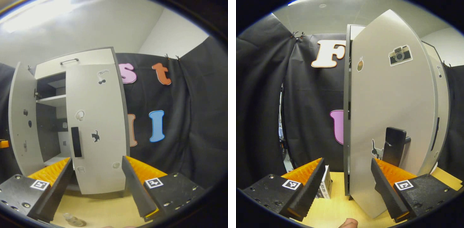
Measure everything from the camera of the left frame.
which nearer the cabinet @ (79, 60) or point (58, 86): The cabinet @ (79, 60)
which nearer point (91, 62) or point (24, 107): Point (24, 107)
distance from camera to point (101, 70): 469 mm
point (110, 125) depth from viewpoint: 445 mm
